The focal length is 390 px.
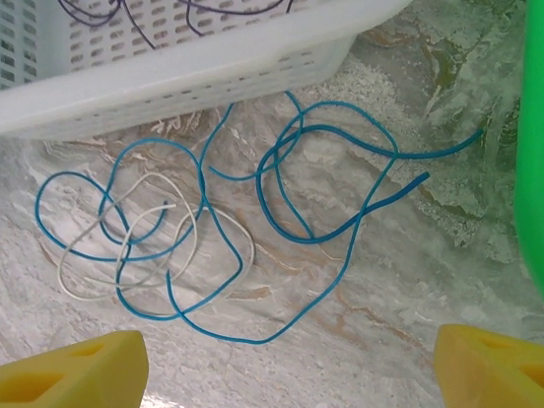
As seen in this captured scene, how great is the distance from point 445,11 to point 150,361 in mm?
270

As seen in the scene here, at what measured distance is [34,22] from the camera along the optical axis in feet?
0.871

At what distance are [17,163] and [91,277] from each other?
0.335ft

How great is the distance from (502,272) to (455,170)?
5.8 centimetres

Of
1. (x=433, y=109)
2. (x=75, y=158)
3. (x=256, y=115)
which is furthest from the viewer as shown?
(x=75, y=158)

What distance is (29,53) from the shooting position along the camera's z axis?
0.256m

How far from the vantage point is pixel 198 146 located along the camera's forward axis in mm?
243

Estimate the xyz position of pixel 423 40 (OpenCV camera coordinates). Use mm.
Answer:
(90, -97, 224)

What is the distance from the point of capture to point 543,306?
0.608 feet

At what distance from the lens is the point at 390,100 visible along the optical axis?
22.2 centimetres

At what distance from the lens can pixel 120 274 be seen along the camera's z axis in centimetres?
23.8

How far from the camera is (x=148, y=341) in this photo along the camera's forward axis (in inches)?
8.92

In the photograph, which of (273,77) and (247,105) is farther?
(247,105)

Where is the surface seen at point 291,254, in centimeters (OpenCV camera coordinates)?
(1.1, 2.9, 21.8)

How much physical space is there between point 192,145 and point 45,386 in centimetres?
18.5

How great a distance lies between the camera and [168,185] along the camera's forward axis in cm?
24.2

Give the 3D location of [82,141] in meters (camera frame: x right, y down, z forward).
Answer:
(-0.128, -0.042, 0.262)

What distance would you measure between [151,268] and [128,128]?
0.094 m

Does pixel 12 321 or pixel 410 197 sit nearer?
pixel 410 197

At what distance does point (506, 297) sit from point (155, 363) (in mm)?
194

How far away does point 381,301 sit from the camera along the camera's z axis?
0.203 m

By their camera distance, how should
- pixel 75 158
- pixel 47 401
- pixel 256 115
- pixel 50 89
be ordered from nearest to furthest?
pixel 47 401
pixel 50 89
pixel 256 115
pixel 75 158

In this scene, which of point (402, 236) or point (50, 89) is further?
point (402, 236)
